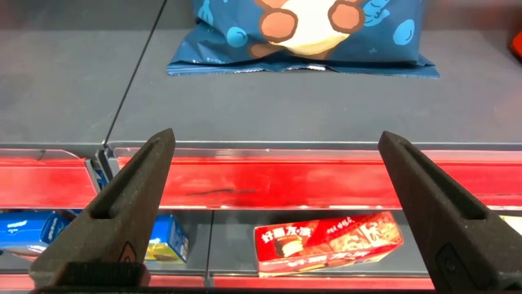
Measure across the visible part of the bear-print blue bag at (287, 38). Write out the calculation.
True size ≈ 17.6 cm
Opposite edges: (184, 38), (419, 38)
Size in the image = 419 - 184 = 235 px
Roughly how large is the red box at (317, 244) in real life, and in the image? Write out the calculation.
True size ≈ 24.0 cm
Opposite edges: (257, 252), (401, 235)
Size in the image = √((401 - 257)² + (252 - 235)²) = 145 px
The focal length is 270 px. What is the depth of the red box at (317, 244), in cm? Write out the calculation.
Distance from the camera = focal length × true size / size in the image = 270 × 24.0 / 145 = 44.7 cm
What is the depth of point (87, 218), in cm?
7.2
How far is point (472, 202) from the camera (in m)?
0.080
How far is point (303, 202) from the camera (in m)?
0.187
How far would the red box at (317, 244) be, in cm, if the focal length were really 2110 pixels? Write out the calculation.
Distance from the camera = focal length × true size / size in the image = 2110 × 24.0 / 145 = 349.2 cm
